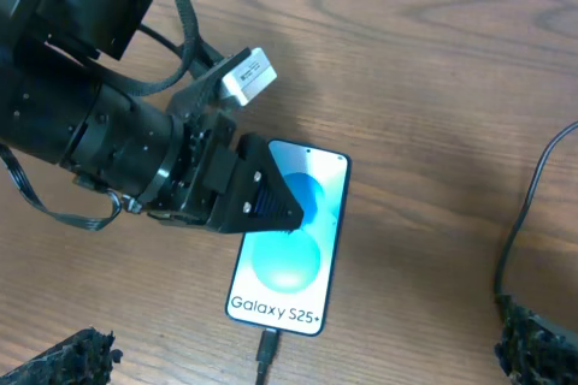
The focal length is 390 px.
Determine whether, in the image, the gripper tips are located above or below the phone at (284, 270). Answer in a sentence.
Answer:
In the image, the gripper tips are below the phone at (284, 270).
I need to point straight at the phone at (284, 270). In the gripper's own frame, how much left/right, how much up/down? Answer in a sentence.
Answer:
It's 7 mm to the left and 95 mm down in the gripper's frame.
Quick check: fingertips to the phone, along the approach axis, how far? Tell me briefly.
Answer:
Still 188 mm.
